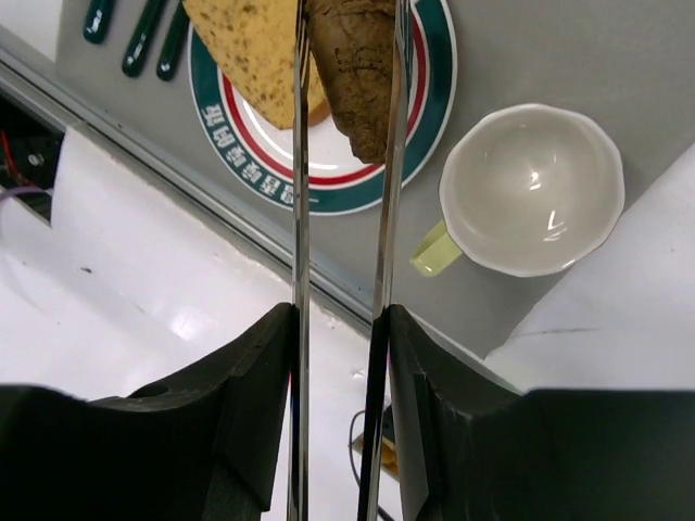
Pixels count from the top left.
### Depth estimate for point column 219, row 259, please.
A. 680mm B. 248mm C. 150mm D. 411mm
D. 411mm

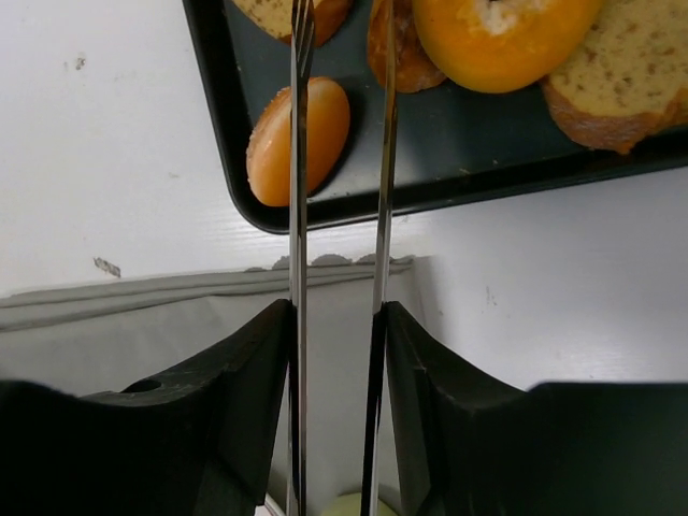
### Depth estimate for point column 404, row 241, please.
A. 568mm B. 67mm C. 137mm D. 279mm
D. 279mm

